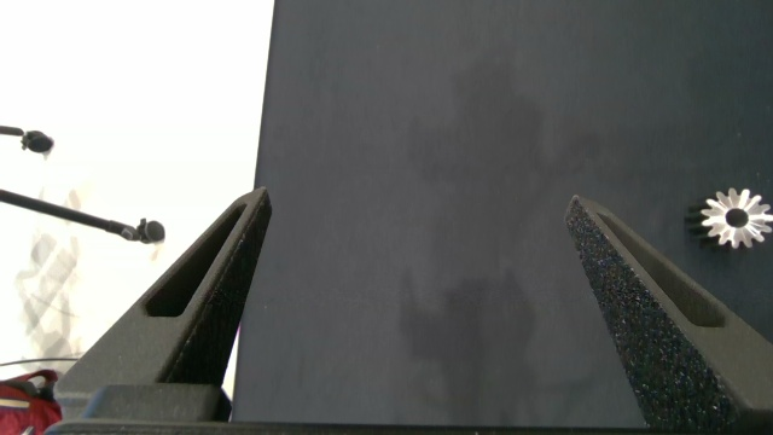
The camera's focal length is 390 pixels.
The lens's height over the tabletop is 0.415m.
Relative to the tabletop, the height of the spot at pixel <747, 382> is 0.333m.
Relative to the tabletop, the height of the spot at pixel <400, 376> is 0.000m.
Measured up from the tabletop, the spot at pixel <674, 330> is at 0.324m.
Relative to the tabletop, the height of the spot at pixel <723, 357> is 0.330m.
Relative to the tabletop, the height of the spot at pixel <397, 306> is 0.000m.
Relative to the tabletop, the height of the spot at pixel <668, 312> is 0.322m.
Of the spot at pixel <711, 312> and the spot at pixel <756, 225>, the spot at pixel <711, 312> is higher.
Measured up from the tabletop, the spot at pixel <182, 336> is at 0.351m.
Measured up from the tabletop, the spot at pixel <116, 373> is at 0.358m.
